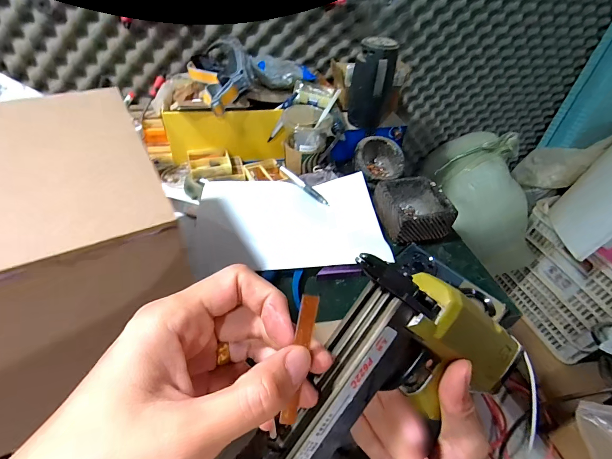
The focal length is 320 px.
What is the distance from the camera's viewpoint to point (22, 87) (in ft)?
1.985

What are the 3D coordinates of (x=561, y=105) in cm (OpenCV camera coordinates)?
(75.7, -36.8, 95.6)

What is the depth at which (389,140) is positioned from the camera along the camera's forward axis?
0.652 m

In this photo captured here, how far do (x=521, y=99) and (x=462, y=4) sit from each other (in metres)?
0.390

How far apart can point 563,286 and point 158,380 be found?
51.03 inches

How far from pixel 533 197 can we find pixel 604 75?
0.390 metres

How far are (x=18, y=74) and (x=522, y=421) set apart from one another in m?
1.581

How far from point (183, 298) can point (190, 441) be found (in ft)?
0.181

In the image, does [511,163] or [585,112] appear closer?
[585,112]

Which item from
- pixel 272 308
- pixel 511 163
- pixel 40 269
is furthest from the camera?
pixel 511 163

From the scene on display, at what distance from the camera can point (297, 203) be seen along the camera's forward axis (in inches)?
22.38

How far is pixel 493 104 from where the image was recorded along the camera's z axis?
94.2 cm

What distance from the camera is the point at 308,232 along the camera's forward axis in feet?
1.752

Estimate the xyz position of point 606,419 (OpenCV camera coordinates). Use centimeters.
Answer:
(69.1, 43.7, 74.2)

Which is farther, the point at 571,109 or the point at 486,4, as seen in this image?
the point at 571,109

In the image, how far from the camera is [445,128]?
3.131ft

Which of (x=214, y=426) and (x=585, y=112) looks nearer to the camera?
(x=214, y=426)

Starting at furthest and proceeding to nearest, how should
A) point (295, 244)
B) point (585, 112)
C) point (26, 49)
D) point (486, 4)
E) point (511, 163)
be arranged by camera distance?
point (511, 163), point (585, 112), point (486, 4), point (26, 49), point (295, 244)

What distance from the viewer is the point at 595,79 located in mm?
859

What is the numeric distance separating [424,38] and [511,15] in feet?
0.699

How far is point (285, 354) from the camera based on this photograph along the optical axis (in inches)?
5.48

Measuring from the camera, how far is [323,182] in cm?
62.4

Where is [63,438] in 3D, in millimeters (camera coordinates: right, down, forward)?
(-83, 72, 111)
